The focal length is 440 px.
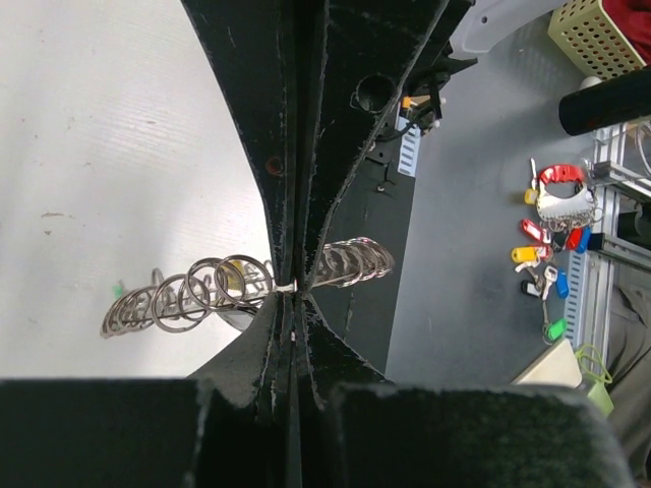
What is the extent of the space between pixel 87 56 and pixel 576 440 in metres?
0.48

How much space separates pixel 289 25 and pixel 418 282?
0.52 meters

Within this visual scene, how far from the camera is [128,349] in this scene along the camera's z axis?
1.318 feet

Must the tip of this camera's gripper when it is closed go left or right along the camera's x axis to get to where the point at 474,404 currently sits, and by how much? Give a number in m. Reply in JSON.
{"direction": "right", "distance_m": 0.022}

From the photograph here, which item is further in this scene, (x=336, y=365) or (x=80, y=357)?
(x=80, y=357)

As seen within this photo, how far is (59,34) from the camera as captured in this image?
387mm

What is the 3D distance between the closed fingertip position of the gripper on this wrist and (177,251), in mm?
311

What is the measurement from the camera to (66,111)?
1.268 ft

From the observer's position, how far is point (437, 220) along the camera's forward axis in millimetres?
602

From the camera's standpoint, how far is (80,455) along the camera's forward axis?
2.9cm

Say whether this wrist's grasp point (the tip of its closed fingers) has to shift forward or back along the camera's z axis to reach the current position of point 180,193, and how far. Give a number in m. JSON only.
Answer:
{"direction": "forward", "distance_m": 0.284}

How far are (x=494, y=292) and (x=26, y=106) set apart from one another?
607 mm

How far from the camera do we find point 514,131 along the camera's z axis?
68.6 centimetres

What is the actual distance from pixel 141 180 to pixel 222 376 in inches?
15.10

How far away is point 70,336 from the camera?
37.8cm

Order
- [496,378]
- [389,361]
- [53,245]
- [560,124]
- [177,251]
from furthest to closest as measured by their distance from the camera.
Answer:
[560,124] → [496,378] → [389,361] → [177,251] → [53,245]

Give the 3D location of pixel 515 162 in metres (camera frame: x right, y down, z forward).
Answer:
(0.285, -0.124, 0.684)

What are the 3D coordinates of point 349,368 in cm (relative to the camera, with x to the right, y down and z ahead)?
(0.4, 2.3, 8.2)

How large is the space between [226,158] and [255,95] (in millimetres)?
373

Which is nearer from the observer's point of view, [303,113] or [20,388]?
[20,388]

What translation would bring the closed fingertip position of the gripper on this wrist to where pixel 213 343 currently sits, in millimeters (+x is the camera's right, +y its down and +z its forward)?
(-104, 81, 293)

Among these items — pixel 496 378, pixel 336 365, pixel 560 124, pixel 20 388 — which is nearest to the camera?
pixel 20 388

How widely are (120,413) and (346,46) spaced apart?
7.7 centimetres

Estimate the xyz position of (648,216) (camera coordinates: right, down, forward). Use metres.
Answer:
(0.600, -0.052, 0.852)

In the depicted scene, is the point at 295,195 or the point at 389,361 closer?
the point at 295,195

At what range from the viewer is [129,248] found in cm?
40.7

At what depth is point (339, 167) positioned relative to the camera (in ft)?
0.37
